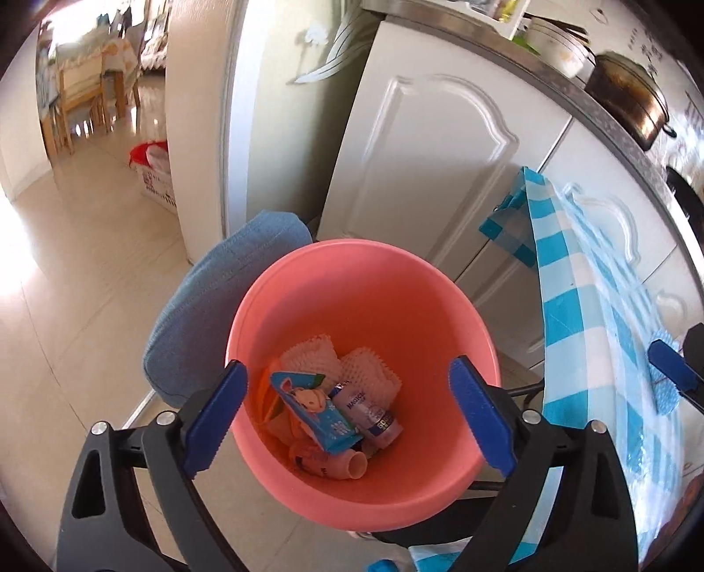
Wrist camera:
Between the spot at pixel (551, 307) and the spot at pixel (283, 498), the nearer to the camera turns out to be the spot at pixel (283, 498).
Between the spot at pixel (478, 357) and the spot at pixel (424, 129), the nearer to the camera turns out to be the spot at pixel (478, 357).
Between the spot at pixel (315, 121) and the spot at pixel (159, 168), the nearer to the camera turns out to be the spot at pixel (315, 121).
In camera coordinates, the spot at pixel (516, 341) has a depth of 68.6 cm.
